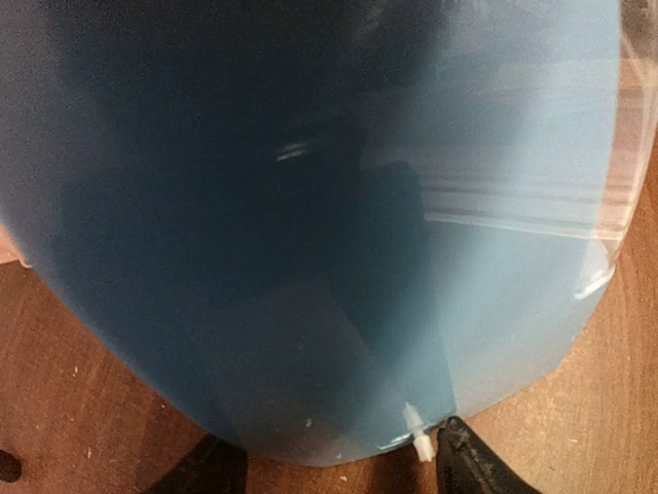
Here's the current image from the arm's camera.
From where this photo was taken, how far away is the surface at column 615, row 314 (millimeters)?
115
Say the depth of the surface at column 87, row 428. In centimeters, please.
13.5
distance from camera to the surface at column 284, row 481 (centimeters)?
11.4
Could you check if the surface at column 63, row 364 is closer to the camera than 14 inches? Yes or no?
Yes.
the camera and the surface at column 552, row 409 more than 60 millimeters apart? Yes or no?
Yes.
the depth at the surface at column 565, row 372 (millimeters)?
111
